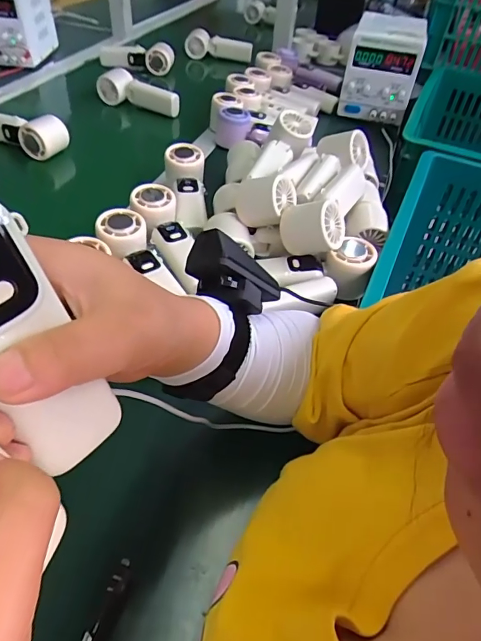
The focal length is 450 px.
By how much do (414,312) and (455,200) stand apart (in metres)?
0.552

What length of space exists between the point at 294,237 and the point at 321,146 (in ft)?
0.581

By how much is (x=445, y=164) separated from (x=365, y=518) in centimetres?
61.6

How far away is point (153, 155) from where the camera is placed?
89.5 cm

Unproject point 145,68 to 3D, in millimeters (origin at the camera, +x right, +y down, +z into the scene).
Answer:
(-218, -579, 1013)

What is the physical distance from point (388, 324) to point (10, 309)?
218 millimetres

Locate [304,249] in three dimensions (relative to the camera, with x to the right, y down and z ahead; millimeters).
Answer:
(73, -80, 504)

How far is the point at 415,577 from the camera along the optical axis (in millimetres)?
196

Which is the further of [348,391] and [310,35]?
[310,35]

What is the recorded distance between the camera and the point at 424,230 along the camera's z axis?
788 millimetres

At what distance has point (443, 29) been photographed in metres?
0.903

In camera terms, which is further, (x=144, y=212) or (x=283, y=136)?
(x=283, y=136)

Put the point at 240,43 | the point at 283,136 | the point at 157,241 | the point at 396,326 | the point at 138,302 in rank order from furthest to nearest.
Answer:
the point at 240,43 → the point at 283,136 → the point at 157,241 → the point at 396,326 → the point at 138,302

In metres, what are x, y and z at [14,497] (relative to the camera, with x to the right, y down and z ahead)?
(-0.057, 0.044, 0.113)

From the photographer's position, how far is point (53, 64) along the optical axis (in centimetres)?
102.8

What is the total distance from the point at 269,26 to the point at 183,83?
444 mm

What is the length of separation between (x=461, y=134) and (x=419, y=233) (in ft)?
1.317

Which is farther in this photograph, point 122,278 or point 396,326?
point 396,326

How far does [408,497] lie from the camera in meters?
0.214

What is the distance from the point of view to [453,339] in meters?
0.235

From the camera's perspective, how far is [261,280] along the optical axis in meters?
0.295

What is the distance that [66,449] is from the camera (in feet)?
0.580

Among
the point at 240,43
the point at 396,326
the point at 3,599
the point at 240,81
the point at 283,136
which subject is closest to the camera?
the point at 3,599
